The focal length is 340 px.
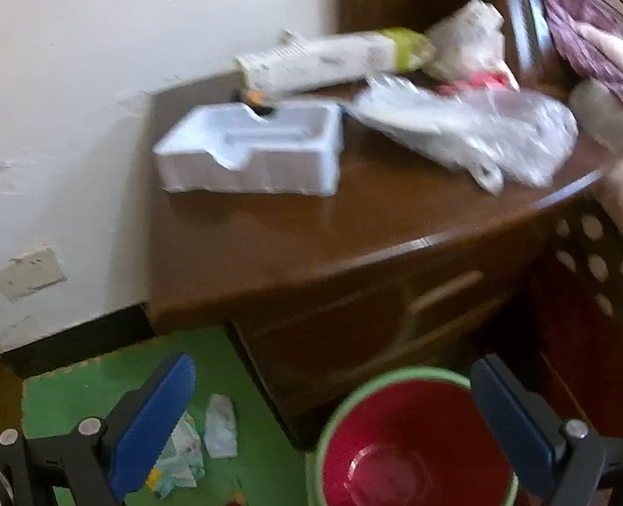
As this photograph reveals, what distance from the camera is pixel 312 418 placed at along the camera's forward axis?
40.1cm

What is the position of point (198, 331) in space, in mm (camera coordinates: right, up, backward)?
(-259, -177, -724)

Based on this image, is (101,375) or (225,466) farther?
(101,375)

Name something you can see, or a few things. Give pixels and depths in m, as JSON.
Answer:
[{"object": "red bin", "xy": [416, 470], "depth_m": 0.466}, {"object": "nightstand", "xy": [356, 235], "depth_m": 0.172}, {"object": "green floor mat", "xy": [70, 400], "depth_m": 0.597}]

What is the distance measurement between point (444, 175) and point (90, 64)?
461 millimetres

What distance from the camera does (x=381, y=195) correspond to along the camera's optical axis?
0.639ft

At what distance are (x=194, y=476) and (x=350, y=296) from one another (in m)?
0.530

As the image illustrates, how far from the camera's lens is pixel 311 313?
0.223 m

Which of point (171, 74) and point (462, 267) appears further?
point (171, 74)

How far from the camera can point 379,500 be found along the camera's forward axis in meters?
0.441

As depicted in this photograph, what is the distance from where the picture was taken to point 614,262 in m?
0.280

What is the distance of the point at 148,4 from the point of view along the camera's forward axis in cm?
31.2

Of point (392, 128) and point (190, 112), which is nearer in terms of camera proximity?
point (392, 128)

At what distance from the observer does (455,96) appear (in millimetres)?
243

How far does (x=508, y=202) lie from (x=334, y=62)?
0.230 metres

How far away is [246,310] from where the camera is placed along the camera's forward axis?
0.154m

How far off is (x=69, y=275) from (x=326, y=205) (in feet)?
1.918

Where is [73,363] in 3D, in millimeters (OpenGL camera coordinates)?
(-608, -274, -661)
